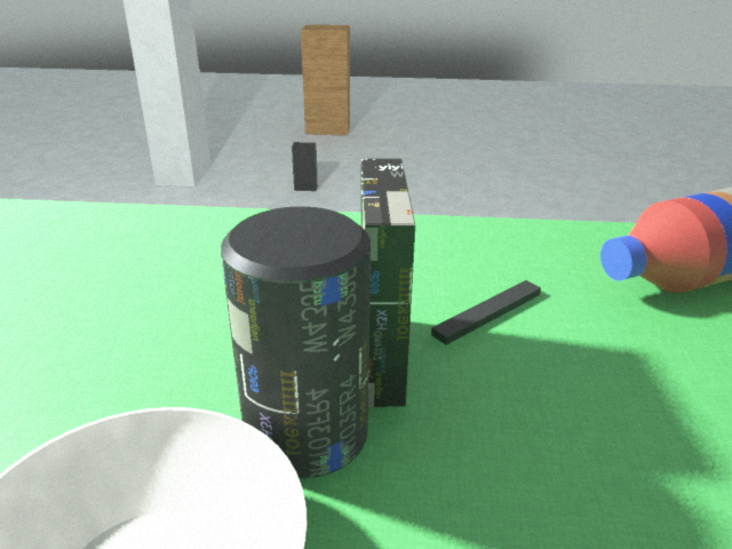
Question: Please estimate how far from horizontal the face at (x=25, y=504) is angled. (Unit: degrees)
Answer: 50 deg

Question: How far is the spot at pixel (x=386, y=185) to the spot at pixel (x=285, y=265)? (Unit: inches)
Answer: 4.1 inches

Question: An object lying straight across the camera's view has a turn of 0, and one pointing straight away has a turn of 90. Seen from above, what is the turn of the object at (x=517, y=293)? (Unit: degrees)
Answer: 39 deg

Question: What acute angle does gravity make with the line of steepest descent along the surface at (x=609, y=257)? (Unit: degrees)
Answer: 0 deg

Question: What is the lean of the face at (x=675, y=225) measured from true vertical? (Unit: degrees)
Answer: 52 deg

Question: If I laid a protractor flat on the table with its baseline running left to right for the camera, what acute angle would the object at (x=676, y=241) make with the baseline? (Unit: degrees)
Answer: 23 deg

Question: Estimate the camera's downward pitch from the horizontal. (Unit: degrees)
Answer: 31 deg

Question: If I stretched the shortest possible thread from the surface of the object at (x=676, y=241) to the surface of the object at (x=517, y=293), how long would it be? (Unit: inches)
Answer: 1.8 inches

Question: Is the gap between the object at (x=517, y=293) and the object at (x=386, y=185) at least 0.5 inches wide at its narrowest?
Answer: yes

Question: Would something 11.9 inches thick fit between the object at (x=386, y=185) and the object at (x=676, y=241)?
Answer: no

